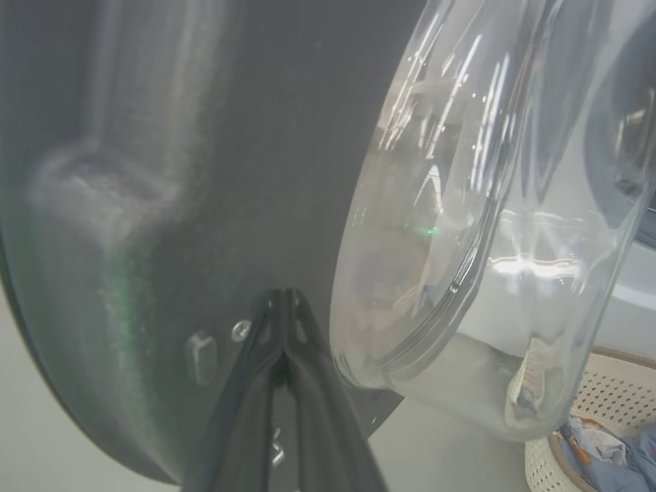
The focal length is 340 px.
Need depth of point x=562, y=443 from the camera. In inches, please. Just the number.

18.4

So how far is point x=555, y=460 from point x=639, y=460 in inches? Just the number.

5.8

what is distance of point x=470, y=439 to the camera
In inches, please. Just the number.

21.4

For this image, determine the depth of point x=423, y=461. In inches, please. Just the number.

20.3

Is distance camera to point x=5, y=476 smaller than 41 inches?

Yes

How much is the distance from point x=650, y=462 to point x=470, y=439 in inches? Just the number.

8.5

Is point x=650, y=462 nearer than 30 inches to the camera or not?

Yes

